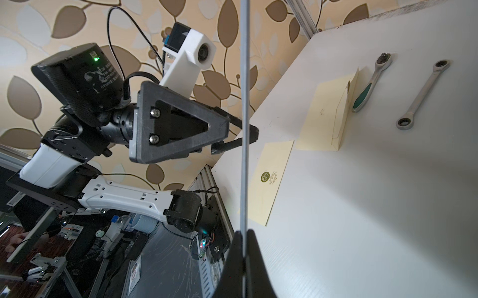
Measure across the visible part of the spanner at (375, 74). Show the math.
Physical span ≈ 14.8 cm
Endpoints: (352, 111), (389, 53)
Span in pixels = √((389 − 352)² + (111 − 53)²) = 69 px
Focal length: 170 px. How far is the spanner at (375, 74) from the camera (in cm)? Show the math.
Depth = focal length × physical span ÷ span in pixels = 170 × 14.8 ÷ 69 = 36.5 cm
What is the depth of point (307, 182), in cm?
36.2
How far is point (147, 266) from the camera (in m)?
0.685
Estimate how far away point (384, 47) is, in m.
0.402
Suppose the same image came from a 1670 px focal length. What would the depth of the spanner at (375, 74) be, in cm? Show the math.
Depth = focal length × physical span ÷ span in pixels = 1670 × 14.8 ÷ 69 = 358.2 cm
